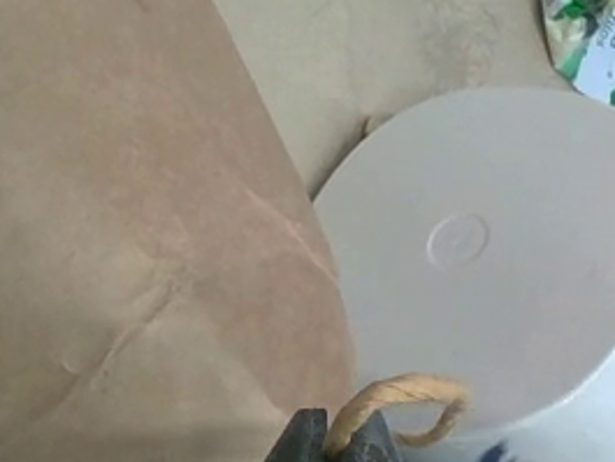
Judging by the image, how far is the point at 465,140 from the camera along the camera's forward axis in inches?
21.25

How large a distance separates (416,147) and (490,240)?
0.315 ft

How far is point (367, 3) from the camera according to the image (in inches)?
23.70

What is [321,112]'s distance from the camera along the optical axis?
1.950 ft

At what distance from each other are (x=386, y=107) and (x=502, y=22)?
0.490 ft

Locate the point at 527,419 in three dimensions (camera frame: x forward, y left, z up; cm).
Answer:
(42.3, -10.6, -9.0)

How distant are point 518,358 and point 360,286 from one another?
0.114 meters

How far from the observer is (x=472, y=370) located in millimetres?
450

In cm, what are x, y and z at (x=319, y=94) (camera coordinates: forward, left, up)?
(59.1, -0.9, 8.8)

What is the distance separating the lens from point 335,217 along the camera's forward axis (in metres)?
0.564

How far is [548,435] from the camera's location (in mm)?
433

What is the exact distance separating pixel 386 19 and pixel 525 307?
252 millimetres

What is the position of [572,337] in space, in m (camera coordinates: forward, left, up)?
(0.432, -0.130, -0.052)

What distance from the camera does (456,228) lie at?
19.94 inches

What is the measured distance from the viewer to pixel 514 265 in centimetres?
47.1

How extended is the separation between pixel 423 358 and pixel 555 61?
0.409 m

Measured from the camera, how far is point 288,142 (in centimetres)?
58.0
